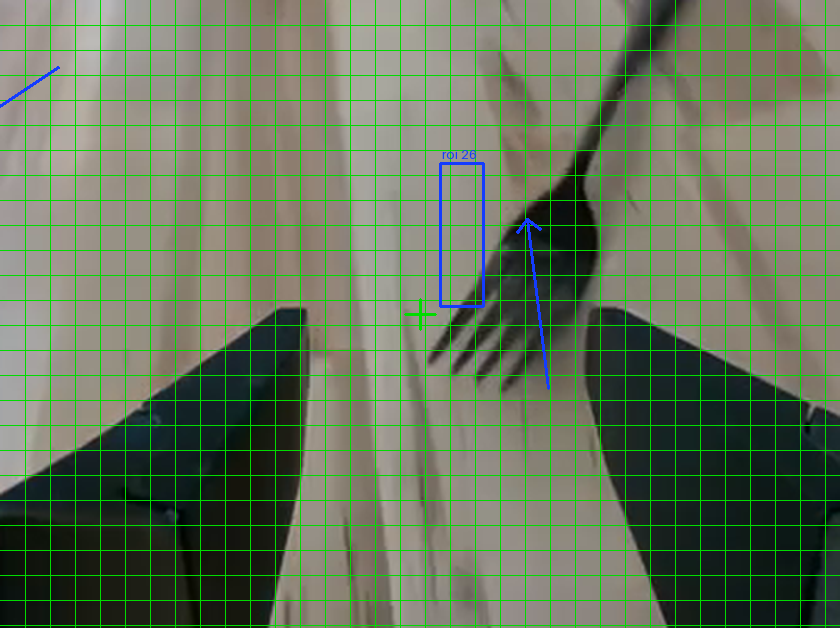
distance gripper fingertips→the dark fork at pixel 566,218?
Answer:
~10.2 centimeters
